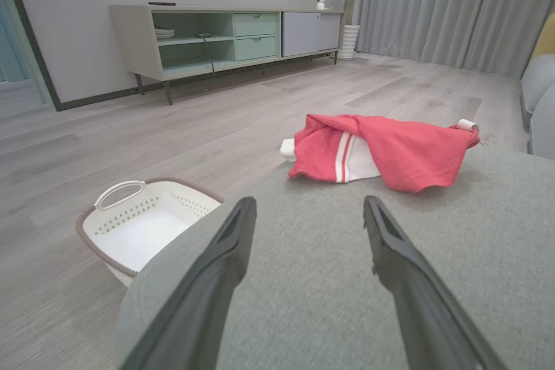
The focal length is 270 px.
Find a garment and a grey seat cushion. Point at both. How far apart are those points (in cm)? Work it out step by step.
Garment: pixel (353, 147), depth ≈ 33.2 cm
Grey seat cushion: pixel (535, 236), depth ≈ 23.3 cm
Gap across the image ≈ 17.2 cm
Depth gap = 33.2 - 23.3 = 9.9 cm
Total distance = √(gap across the image² + depth gap²) = √(17.2² + 9.9²) = 19.8 cm
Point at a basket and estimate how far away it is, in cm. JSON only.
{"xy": [143, 211], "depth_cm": 73.9}
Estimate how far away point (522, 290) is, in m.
0.190
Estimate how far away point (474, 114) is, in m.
1.714
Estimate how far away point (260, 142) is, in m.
1.242
